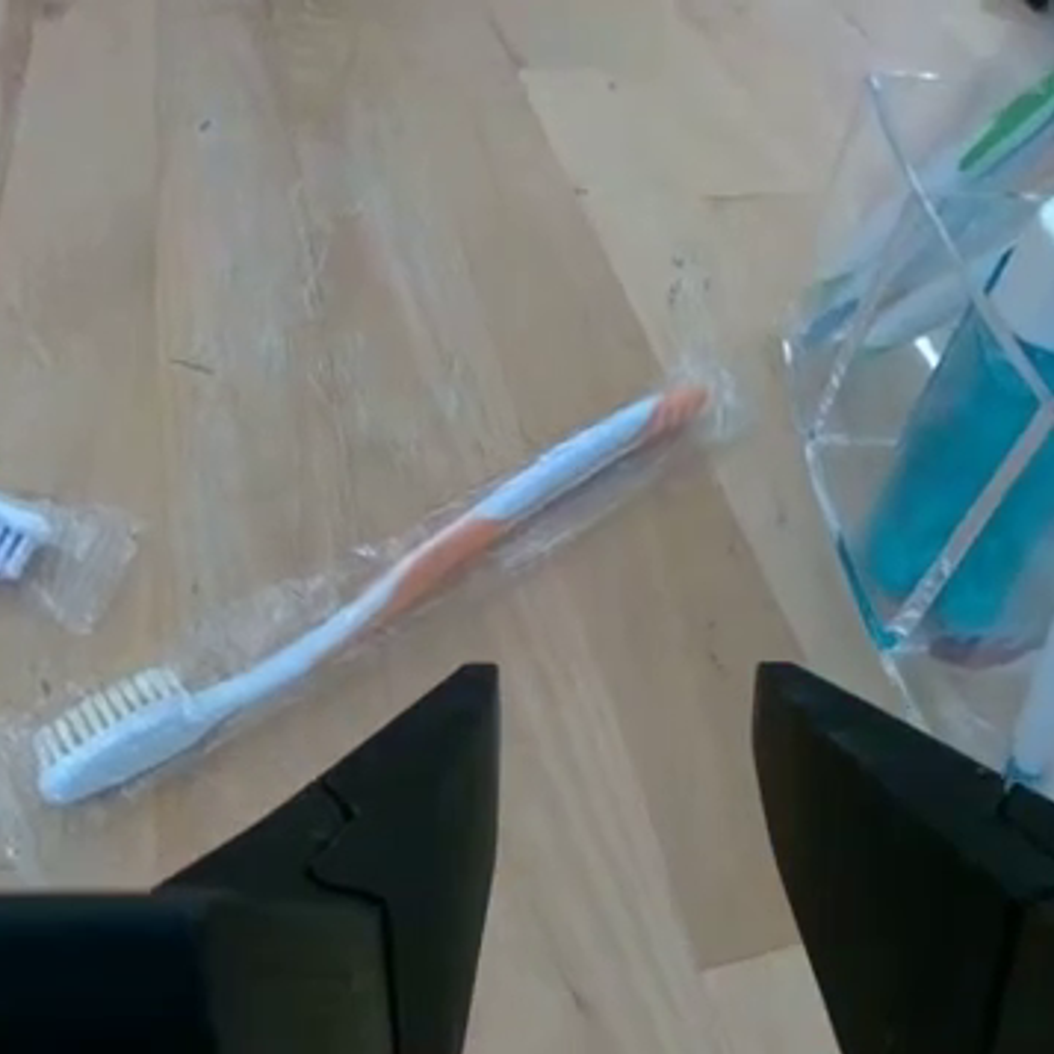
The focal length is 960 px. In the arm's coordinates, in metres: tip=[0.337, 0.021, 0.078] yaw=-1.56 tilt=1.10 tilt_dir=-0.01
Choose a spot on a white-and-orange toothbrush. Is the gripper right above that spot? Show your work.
White-and-orange toothbrush: at (137, 721)
Where the gripper would land: (564, 957)
Gap right in the picture ≈ -0.082 m
Gap up in the picture ≈ 0.035 m
Picture right, in the arm's axes = (cos(yaw), sin(yaw)) = (cos(-1.56), sin(-1.56)) = (0.011, -1.000)
Picture up, in the arm's axes = (-sin(yaw), cos(yaw)) = (1.000, 0.011)
Move = gap right * picture right + gap up * picture up = -0.082 * (0.011, -1.000) + 0.035 * (1.000, 0.011) = (0.034, 0.082) m
Target = tip + move = (0.337, 0.021) + (0.034, 0.082) = (0.371, 0.103) m
Distance to move = sqrt(0.034^2 + 0.082^2) = 0.089 m
Lined up (within 0.02 m)? 0.089 >= 0.02, so no
